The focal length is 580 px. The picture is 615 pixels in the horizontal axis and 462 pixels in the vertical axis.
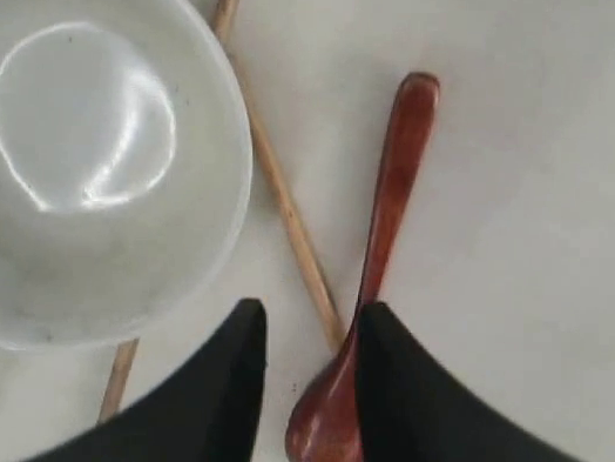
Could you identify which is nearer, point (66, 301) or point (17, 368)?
point (66, 301)

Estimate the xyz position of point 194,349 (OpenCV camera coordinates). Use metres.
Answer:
(-0.047, 0.049, 0.245)

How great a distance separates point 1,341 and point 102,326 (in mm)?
31

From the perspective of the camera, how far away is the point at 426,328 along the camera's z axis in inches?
9.46

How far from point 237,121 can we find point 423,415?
4.14 inches

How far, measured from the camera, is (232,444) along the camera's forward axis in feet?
0.26

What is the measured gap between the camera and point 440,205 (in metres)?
0.22

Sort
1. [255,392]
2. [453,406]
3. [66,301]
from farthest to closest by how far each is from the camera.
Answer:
[66,301] → [255,392] → [453,406]

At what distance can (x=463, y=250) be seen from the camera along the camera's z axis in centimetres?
22.8

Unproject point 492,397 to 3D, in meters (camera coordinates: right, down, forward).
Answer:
(0.078, 0.070, 0.252)

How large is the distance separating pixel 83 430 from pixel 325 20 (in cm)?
20.2

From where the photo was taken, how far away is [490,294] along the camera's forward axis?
0.23 meters

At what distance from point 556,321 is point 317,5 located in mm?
155

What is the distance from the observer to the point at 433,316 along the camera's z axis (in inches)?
9.37

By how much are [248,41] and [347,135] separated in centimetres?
4.9

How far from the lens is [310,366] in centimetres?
24.7

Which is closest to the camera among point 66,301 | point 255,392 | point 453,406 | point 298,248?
point 453,406

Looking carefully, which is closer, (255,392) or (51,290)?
(255,392)

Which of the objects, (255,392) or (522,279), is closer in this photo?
(255,392)

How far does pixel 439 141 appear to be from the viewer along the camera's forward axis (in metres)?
0.21

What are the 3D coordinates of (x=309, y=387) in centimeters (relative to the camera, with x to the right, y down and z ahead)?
(0.1, 6.6, 24.9)

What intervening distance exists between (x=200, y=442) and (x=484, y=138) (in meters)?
0.17

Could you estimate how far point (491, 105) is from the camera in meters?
0.21
